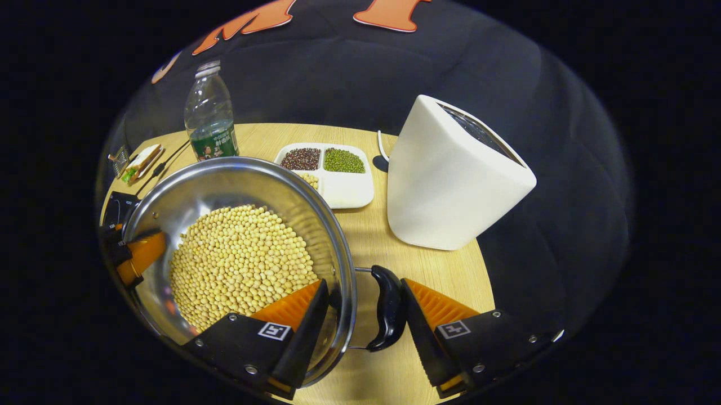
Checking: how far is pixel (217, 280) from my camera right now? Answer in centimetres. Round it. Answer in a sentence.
As far as I can tell, pixel (217, 280) is 14cm from the camera.
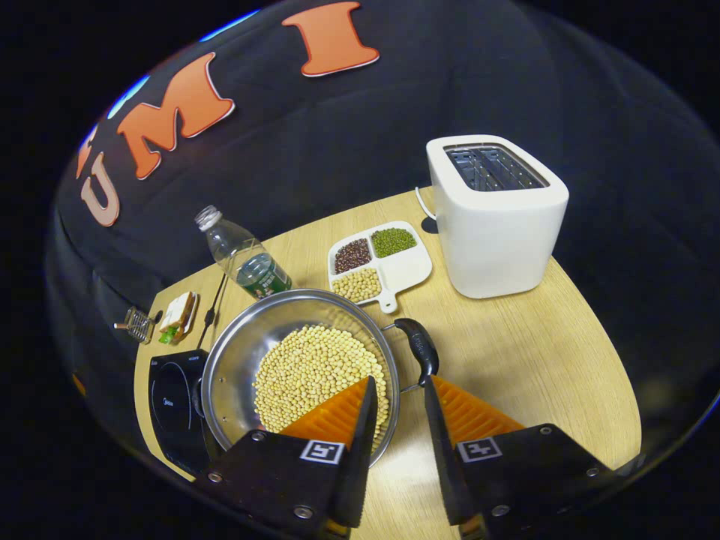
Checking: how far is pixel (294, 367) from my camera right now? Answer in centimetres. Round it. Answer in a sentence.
As far as I can tell, pixel (294, 367) is 28cm from the camera.
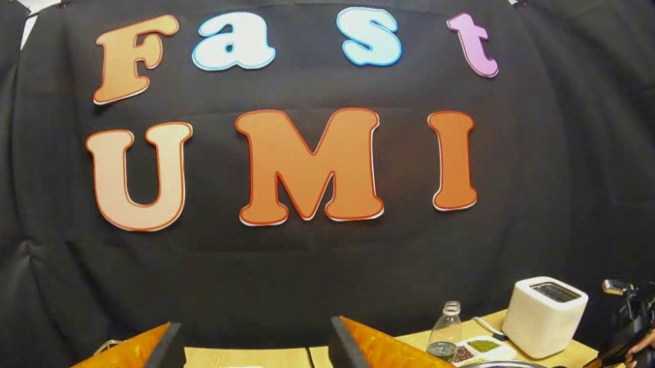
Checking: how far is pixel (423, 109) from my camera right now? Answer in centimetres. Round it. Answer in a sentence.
As far as I can tell, pixel (423, 109) is 69cm from the camera.
